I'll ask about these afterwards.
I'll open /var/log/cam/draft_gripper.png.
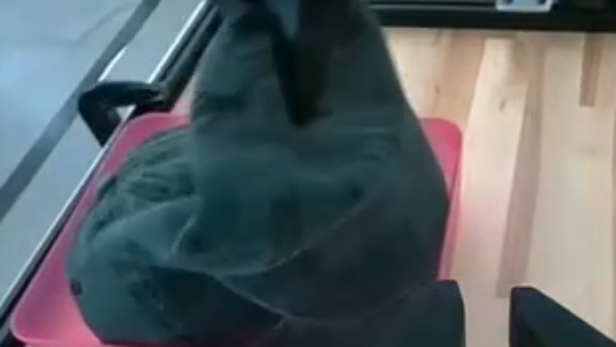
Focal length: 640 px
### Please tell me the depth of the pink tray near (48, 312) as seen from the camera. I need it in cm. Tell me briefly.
43.5 centimetres from the camera.

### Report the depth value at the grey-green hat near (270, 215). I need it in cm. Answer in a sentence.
It's 30.4 centimetres away.

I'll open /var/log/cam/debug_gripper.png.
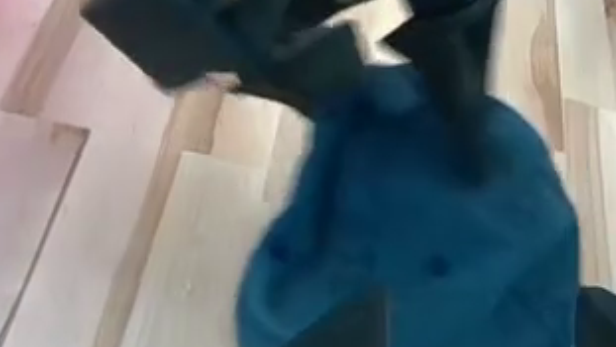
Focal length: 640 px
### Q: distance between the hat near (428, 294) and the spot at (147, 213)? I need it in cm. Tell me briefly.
approx 14.5 centimetres

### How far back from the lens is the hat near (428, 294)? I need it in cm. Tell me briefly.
Depth: 25.4 centimetres.

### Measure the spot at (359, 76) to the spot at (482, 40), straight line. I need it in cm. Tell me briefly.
Straight line: 5.9 centimetres.

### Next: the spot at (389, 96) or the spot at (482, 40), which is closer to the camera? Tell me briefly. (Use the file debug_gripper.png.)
Going with the spot at (482, 40).

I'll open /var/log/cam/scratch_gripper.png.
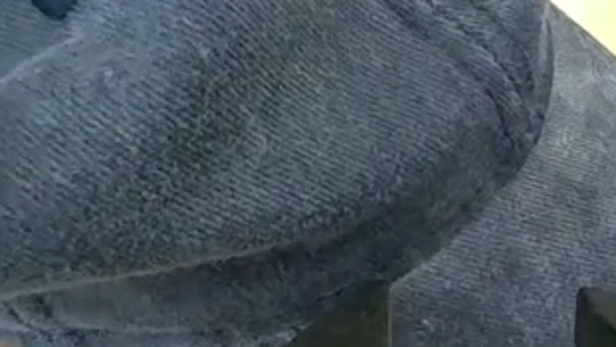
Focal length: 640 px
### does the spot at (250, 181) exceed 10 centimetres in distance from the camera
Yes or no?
no

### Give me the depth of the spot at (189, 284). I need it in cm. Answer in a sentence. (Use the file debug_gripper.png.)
The camera is 30.9 centimetres from the spot at (189, 284).

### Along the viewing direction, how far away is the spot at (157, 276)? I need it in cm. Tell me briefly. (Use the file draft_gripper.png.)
34.5 centimetres or so.

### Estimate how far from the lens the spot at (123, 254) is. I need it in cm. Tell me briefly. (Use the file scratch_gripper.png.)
Close to 8.5 centimetres.

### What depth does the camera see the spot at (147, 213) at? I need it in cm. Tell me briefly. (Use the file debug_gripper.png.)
32.5 centimetres or so.

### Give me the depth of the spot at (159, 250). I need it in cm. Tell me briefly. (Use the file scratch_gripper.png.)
About 8.6 centimetres.

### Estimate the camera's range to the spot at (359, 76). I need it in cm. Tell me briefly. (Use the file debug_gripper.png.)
Close to 25.3 centimetres.

